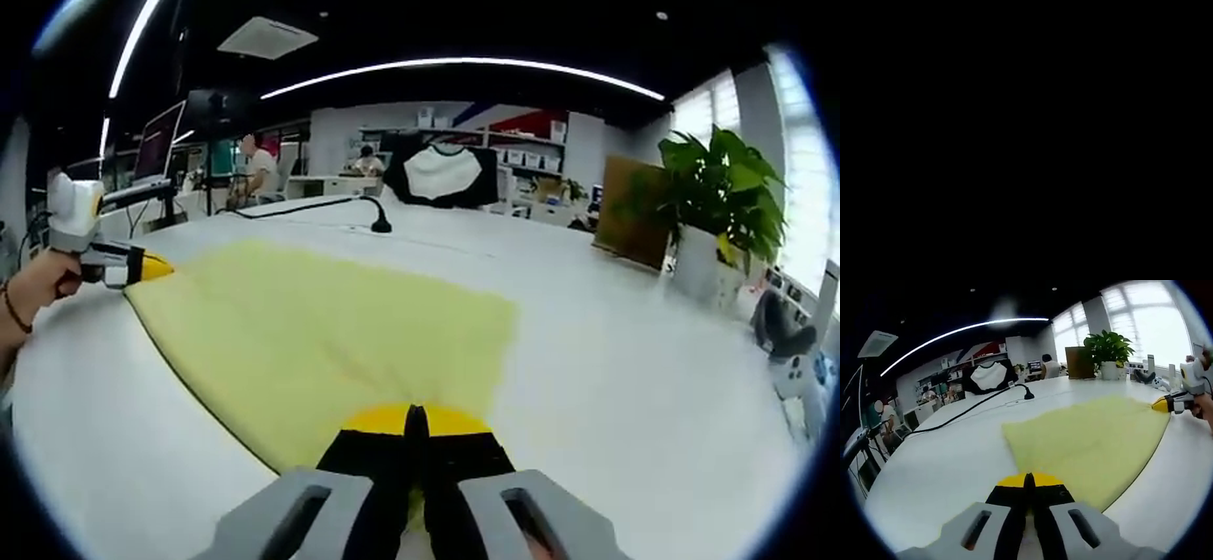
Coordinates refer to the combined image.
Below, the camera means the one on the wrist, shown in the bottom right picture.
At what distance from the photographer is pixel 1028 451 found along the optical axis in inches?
6.30

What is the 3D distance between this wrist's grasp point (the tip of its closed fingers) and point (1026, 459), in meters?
0.022

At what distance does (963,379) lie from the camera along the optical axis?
35.01 inches

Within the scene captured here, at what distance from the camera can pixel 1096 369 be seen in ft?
2.624

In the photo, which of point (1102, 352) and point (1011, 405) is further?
point (1102, 352)

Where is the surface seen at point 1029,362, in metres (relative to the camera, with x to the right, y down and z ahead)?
(-0.031, -1.545, 3.149)

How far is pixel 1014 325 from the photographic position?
368.8 centimetres

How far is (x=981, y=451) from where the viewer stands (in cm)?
17.8

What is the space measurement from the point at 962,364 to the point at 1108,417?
17.642 ft

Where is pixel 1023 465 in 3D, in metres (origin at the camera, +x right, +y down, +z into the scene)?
(-0.009, 0.055, 0.137)

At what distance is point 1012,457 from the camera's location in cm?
15.6

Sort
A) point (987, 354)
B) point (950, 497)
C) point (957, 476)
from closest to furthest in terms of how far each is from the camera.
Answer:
1. point (950, 497)
2. point (957, 476)
3. point (987, 354)

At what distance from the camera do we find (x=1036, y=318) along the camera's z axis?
2.867 metres

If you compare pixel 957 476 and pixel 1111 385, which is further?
pixel 1111 385

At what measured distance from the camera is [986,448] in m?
0.185

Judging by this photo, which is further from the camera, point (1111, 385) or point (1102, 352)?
point (1102, 352)

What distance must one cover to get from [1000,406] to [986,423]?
5.64 inches

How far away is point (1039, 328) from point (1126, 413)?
216.37 inches

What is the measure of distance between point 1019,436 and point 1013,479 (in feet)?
0.373

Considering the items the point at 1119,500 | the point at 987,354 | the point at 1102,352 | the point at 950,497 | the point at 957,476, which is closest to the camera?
the point at 1119,500

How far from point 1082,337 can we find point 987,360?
3.603m

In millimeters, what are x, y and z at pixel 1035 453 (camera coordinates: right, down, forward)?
(6, 45, 154)

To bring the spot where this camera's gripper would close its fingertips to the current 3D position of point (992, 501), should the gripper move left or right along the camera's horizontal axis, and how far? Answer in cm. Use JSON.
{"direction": "left", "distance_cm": 2.2}

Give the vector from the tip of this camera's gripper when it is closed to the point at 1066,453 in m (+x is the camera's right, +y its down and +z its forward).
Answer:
(0.047, -0.007, 0.020)

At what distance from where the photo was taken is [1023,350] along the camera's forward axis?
475.3 cm

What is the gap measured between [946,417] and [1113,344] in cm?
101.9

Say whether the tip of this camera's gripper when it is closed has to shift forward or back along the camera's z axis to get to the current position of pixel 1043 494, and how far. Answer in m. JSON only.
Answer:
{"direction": "back", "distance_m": 0.055}
